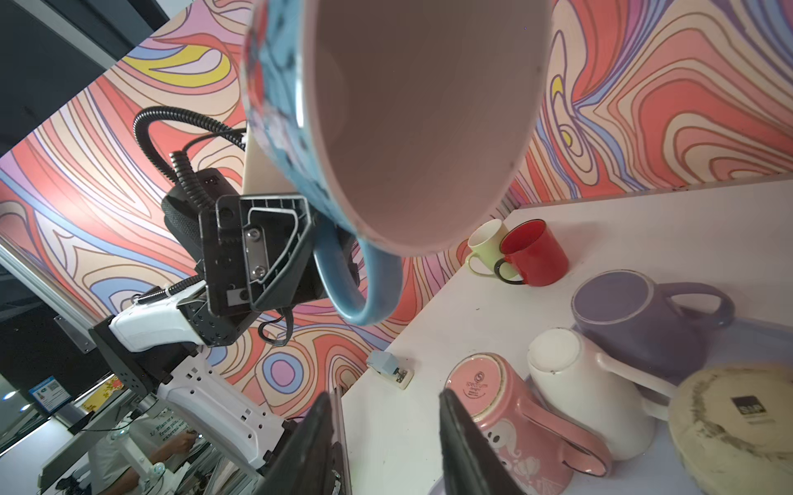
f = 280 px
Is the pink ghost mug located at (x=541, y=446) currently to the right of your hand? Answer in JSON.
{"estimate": true}
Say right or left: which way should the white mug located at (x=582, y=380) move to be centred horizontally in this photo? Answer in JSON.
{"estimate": "left"}
